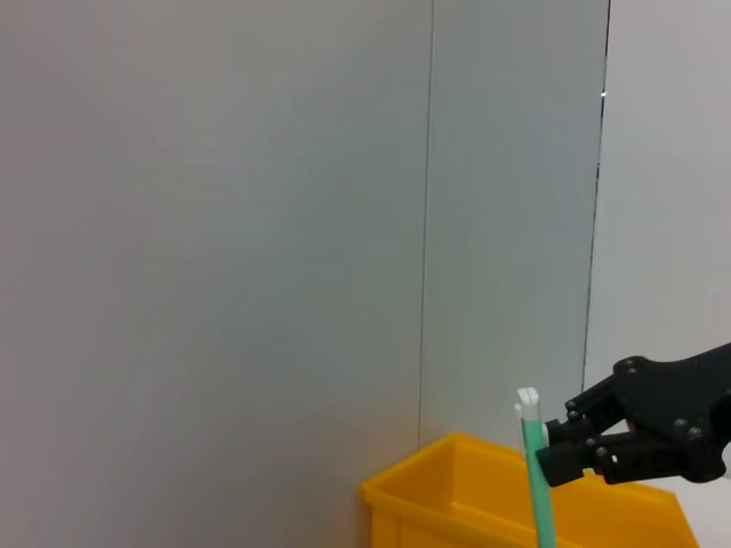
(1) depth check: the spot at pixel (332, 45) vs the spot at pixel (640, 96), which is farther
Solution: the spot at pixel (640, 96)
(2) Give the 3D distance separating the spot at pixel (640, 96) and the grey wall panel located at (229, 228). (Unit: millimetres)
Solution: 618 millimetres
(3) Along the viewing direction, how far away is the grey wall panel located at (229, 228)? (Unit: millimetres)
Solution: 378 millimetres
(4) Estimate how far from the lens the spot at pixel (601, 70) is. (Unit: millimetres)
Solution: 811 millimetres
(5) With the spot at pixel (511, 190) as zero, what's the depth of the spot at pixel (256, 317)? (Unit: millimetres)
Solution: -257 millimetres
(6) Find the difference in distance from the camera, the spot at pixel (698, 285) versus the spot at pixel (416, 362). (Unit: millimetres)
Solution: 260 millimetres
